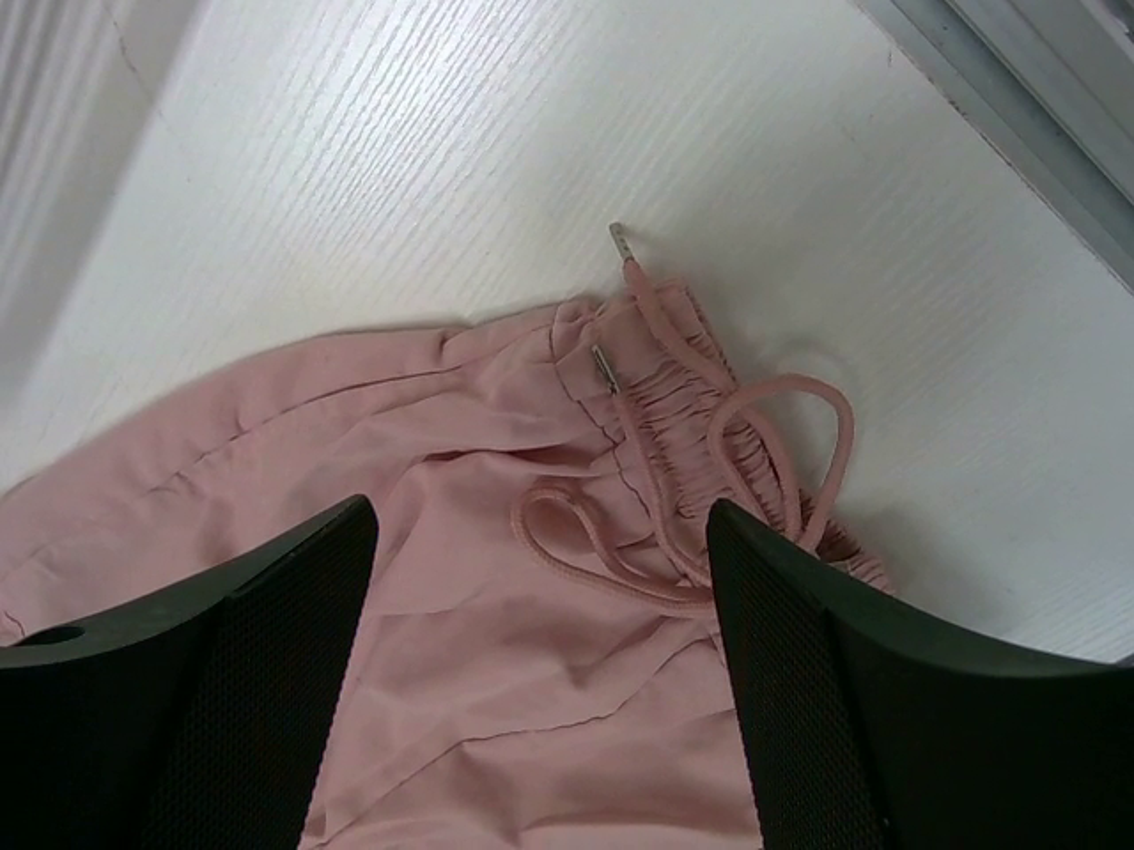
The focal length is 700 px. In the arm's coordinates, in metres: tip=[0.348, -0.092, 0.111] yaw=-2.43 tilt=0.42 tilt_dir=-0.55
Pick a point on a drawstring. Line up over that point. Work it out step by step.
Drawstring: at (686, 601)
Where the gripper would land: (578, 382)
Error right in the picture ≈ 0.040 m
Error up in the picture ≈ -0.076 m
Picture right, in the arm's axes = (cos(yaw), sin(yaw)) = (cos(-2.43), sin(-2.43)) = (-0.757, -0.653)
Picture up, in the arm's axes = (-sin(yaw), cos(yaw)) = (0.653, -0.757)
Move = error right × picture right + error up × picture up = 0.040 × (-0.757, -0.653) + (-0.076) × (0.653, -0.757) = (-0.080, 0.031) m
New position = tip + move = (0.348, -0.092) + (-0.080, 0.031) = (0.268, -0.061) m
Distance to move = √((-0.080)² + 0.031²) = 0.086 m
Lined up before moving (within 0.02 m)? 0.086 ≥ 0.02, so no
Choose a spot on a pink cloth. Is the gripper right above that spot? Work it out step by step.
Pink cloth: at (525, 707)
Where the gripper would land: (578, 382)
Error right in the picture ≈ -0.018 m
Error up in the picture ≈ -0.134 m
Picture right, in the arm's axes = (cos(yaw), sin(yaw)) = (cos(-2.43), sin(-2.43)) = (-0.757, -0.653)
Picture up, in the arm's axes = (-sin(yaw), cos(yaw)) = (0.653, -0.757)
Move = error right × picture right + error up × picture up = -0.018 × (-0.757, -0.653) + (-0.134) × (0.653, -0.757) = (-0.074, 0.113) m
New position = tip + move = (0.348, -0.092) + (-0.074, 0.113) = (0.274, 0.021) m
Distance to move = √((-0.074)² + 0.113²) = 0.135 m
Lined up (within 0.02 m)? 0.135 ≥ 0.02, so no
